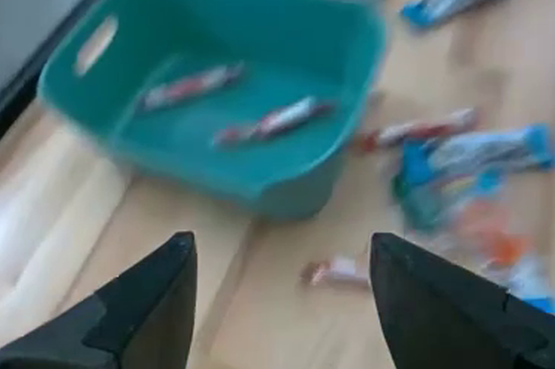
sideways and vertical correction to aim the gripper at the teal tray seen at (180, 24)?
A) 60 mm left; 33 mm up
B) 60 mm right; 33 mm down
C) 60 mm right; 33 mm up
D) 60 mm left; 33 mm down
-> A
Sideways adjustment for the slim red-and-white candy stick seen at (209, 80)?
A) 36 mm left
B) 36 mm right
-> A
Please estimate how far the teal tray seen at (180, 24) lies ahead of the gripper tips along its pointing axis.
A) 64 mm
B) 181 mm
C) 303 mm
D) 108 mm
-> C
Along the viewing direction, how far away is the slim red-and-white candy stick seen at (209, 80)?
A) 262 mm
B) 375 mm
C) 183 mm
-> B
